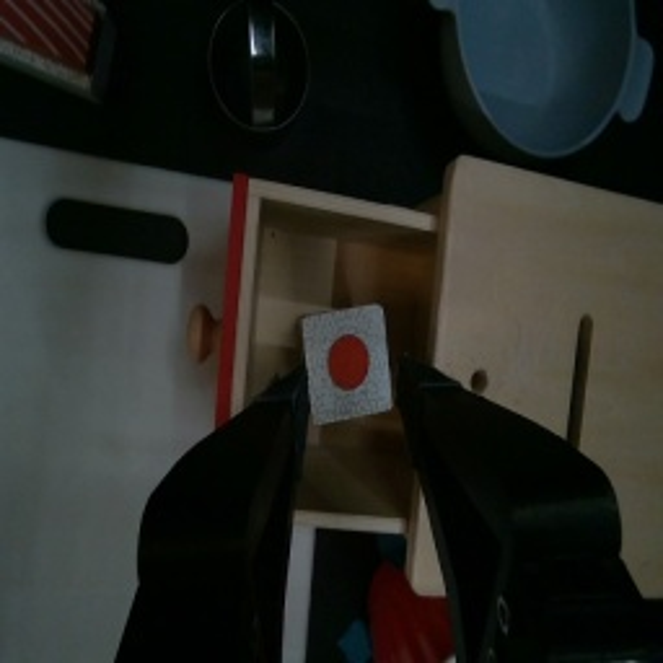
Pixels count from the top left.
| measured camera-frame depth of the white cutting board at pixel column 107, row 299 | 25.5 cm. |
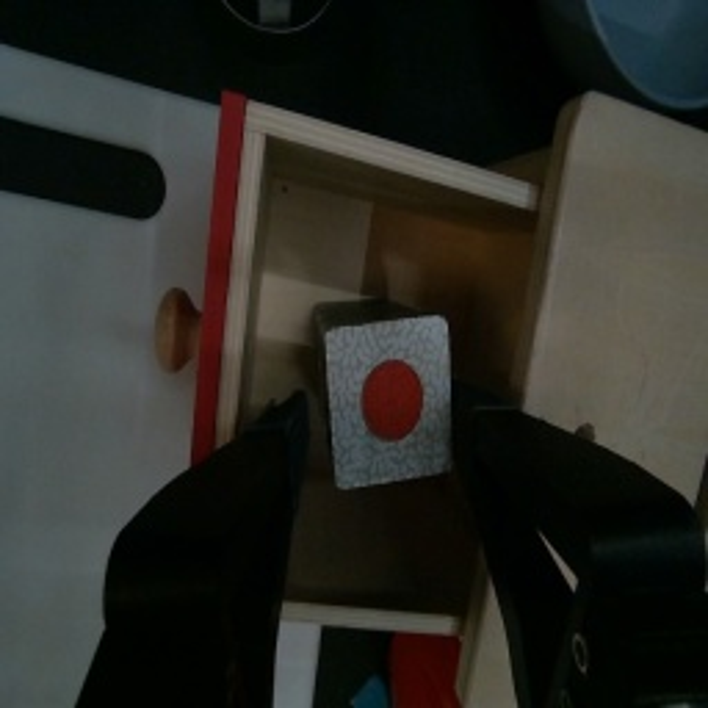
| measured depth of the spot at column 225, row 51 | 20.3 cm. |
